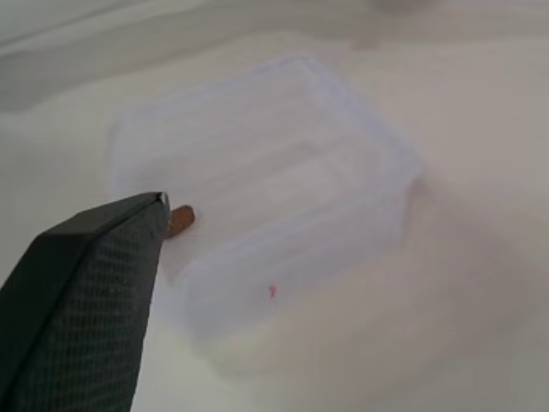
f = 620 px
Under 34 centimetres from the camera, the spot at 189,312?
yes
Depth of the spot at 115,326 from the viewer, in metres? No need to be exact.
About 0.08 metres from the camera.
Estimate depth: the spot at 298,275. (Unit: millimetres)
Depth: 244 millimetres.
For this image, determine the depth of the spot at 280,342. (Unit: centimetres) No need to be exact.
Close to 23 centimetres.
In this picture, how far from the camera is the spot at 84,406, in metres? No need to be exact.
0.07 metres, roughly.
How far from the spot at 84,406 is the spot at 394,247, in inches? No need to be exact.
Roughly 8 inches in a straight line.
